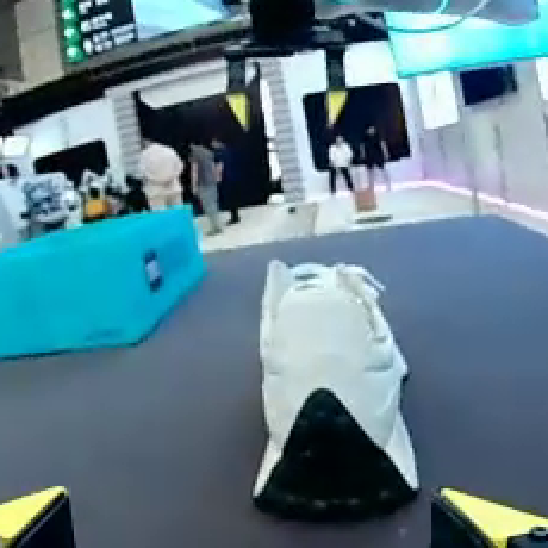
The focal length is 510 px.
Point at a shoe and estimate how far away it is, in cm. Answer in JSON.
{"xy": [337, 461], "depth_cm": 24.3}
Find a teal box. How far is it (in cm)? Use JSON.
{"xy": [94, 284], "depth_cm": 59.4}
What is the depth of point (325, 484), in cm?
24.7
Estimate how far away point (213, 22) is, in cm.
573.3
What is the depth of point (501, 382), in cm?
35.8
